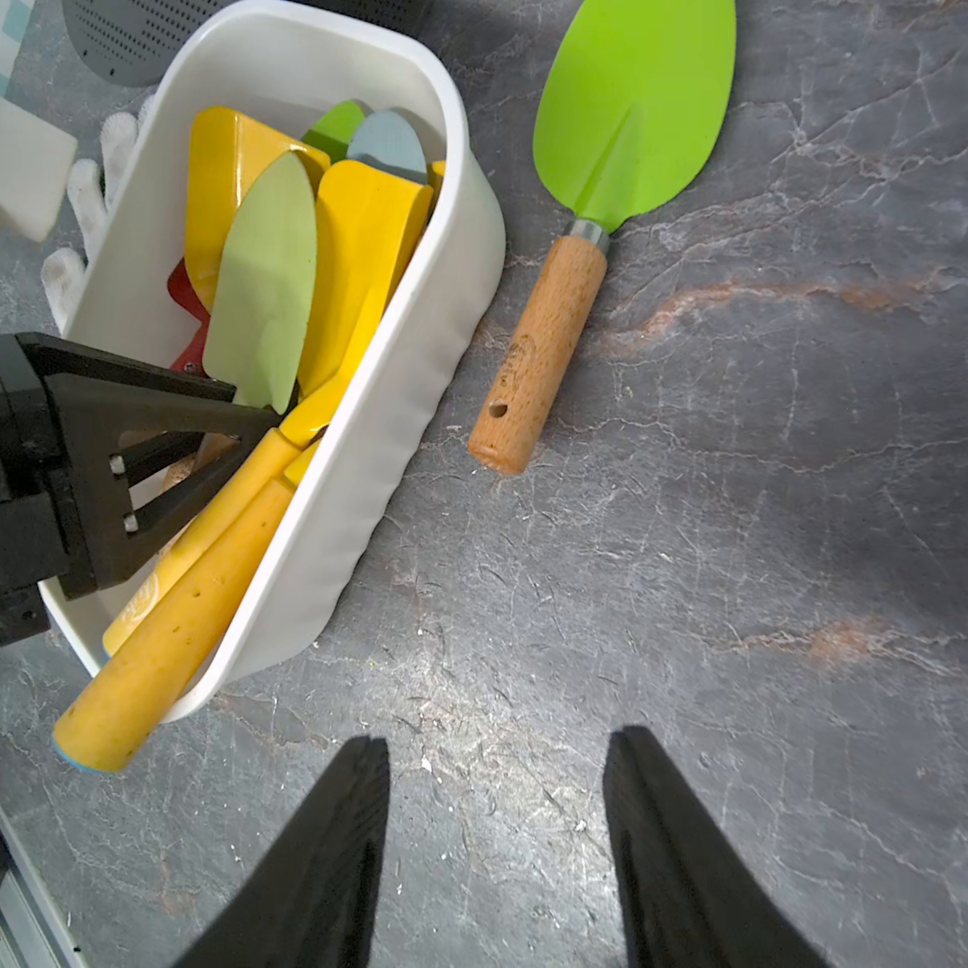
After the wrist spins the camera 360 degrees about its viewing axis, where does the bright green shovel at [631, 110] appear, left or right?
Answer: Right.
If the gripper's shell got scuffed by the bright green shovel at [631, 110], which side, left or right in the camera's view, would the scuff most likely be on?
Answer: Right.
